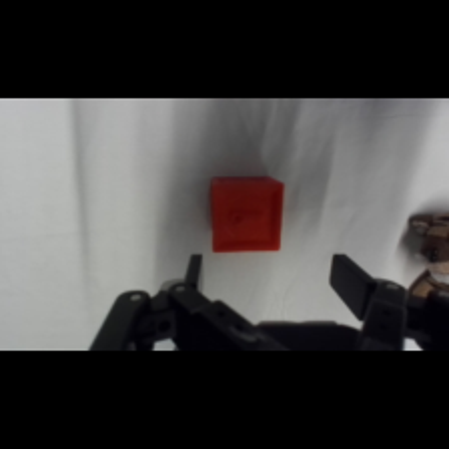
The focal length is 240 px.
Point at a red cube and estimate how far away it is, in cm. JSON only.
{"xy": [247, 213], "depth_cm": 18.2}
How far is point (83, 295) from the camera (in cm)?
25.9
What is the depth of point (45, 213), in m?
0.23
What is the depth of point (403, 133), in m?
0.22
